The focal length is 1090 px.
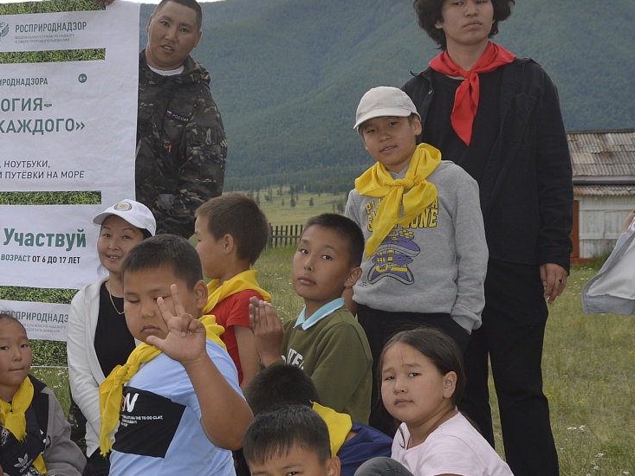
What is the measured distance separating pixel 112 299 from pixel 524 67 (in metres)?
2.29

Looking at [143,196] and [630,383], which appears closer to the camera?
[143,196]

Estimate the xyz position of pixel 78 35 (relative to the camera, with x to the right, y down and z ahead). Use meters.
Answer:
(-1.39, -1.18, 6.24)

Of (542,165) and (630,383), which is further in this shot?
(630,383)

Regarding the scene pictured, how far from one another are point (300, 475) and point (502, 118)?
257 centimetres

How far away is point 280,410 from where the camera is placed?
333cm

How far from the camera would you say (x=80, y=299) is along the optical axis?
17.7 ft

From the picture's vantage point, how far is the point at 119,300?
17.5 feet

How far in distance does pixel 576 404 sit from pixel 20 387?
17.1ft

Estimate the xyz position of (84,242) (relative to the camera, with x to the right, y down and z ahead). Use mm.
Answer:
(-1327, 26, 6095)

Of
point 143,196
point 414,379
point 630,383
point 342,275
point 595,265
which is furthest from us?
point 595,265

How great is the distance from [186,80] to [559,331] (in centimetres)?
886

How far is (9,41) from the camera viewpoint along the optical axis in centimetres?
635

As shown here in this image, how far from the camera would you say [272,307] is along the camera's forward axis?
4.60 m

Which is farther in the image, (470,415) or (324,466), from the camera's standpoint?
(470,415)

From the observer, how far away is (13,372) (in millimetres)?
5017

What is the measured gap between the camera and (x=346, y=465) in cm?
435

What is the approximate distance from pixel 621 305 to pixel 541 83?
1.16m

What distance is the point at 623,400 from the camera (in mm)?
9226

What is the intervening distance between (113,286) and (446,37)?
206 cm

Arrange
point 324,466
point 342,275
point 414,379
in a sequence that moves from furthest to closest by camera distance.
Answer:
point 342,275 > point 414,379 > point 324,466

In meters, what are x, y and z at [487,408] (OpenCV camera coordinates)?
(0.77, 0.80, 5.18)

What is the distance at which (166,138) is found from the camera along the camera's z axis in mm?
6090
